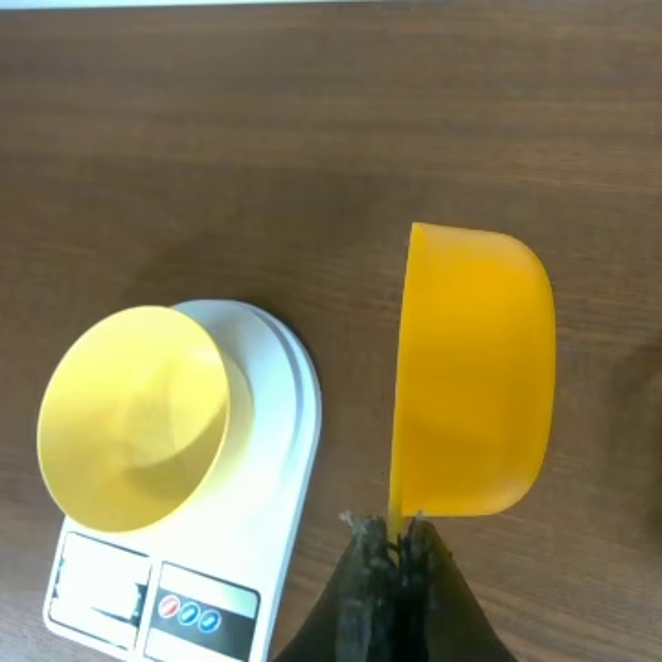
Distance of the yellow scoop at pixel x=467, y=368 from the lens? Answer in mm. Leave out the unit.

102

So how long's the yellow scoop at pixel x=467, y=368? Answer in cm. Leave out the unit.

5.2

